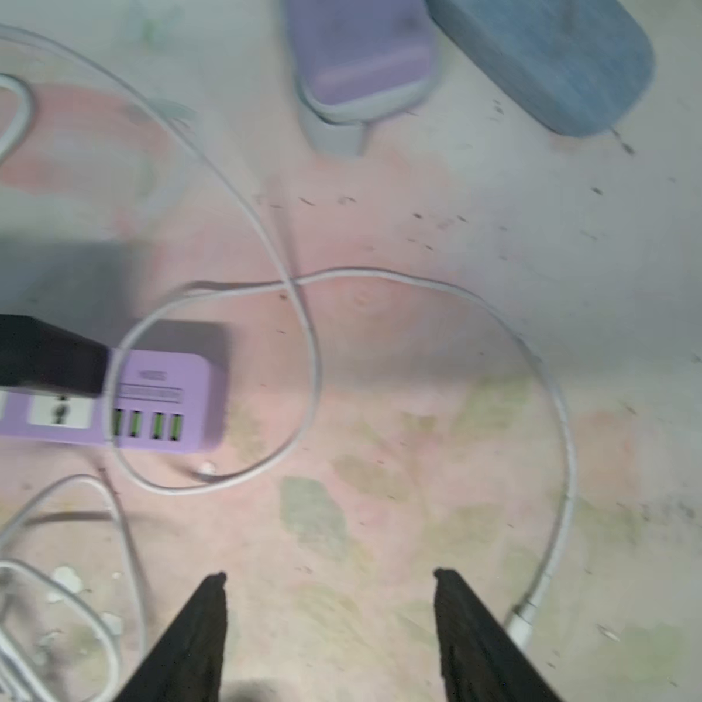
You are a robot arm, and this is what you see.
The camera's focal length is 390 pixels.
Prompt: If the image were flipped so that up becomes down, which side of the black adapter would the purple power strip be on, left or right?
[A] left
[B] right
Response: B

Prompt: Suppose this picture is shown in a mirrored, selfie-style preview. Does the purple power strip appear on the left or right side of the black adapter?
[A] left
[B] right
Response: A

